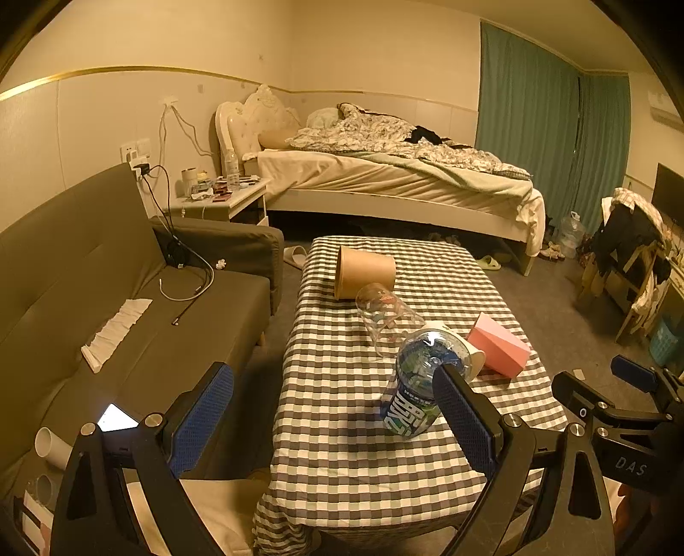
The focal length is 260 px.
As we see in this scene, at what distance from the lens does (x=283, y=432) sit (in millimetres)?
253

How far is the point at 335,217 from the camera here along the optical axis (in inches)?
73.86

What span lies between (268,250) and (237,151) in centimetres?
97.9

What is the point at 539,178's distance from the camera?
2.322 meters

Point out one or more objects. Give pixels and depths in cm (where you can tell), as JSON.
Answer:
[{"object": "blue printed plastic cup", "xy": [417, 385], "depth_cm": 20.5}, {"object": "nightstand", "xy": [218, 201], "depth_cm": 101.4}, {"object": "brown paper cup", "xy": [364, 272], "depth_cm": 39.3}, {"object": "pink faceted cup", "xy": [498, 344], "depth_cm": 29.3}, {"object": "lit phone", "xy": [116, 417]}, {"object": "clear glass", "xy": [387, 319]}]

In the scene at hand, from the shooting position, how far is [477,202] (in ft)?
4.349

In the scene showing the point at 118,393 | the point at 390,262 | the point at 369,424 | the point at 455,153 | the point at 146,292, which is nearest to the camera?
the point at 369,424

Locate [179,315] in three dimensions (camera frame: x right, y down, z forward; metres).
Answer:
(-0.450, 0.066, 0.682)

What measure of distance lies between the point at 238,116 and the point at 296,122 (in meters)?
1.137

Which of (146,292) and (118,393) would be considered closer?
(118,393)

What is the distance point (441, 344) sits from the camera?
222mm

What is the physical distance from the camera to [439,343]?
22.3cm

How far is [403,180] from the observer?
1.351 m

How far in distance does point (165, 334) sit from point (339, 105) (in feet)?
6.689

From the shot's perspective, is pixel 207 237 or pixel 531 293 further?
pixel 531 293

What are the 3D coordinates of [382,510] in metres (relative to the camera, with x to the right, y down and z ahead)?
(0.048, 0.207, 0.184)

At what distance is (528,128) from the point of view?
2019 mm

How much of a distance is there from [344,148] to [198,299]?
1.178 metres
